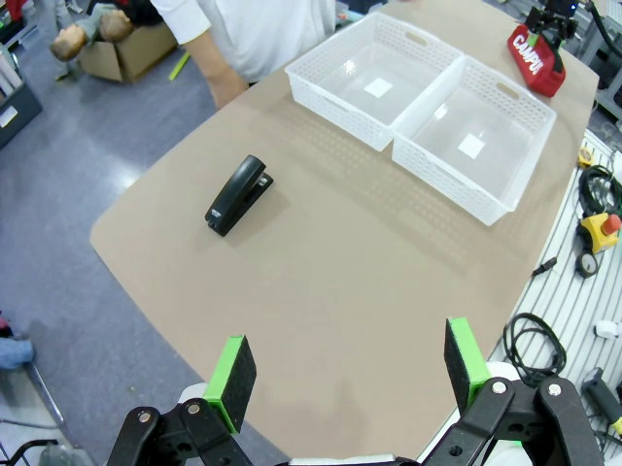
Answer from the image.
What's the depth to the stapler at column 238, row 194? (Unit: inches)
19.0 in

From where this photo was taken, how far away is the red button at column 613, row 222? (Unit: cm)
55.5 cm

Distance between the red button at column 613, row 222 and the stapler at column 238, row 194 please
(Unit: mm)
750 mm

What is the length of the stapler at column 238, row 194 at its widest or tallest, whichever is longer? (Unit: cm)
11.8 cm

